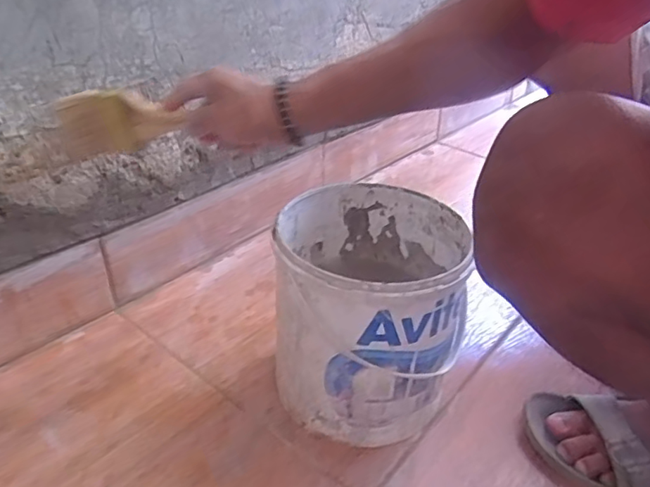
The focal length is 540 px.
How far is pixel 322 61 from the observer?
0.777 m

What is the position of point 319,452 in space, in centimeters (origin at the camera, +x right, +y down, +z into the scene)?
(-0.5, 19.6, 50.5)

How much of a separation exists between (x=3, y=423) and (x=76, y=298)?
15.1cm

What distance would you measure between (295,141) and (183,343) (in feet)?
0.914

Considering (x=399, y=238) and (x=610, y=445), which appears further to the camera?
(x=399, y=238)

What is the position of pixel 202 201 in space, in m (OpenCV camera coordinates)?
(-0.159, -0.054, 0.703)

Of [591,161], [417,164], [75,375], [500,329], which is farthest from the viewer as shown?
[417,164]

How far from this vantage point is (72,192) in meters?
0.554

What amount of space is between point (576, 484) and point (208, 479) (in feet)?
1.080

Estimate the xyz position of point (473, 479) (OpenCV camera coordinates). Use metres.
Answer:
(0.133, 0.213, 0.487)

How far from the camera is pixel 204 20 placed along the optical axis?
0.598m

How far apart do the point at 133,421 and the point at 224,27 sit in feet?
1.438

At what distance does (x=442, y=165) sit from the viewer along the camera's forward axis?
1.051 meters

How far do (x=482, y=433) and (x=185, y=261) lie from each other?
42.1cm

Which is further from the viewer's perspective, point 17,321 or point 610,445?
point 17,321

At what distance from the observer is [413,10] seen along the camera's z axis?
90.9 cm

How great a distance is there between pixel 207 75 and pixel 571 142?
0.329 metres

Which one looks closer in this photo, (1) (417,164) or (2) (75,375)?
(2) (75,375)

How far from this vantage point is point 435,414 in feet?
1.783

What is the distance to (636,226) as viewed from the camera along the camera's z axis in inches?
10.31

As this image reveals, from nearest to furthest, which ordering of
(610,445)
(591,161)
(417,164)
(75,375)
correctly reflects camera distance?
1. (591,161)
2. (610,445)
3. (75,375)
4. (417,164)

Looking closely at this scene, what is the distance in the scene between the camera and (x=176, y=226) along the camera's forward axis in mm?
684

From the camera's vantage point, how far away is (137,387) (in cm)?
55.3
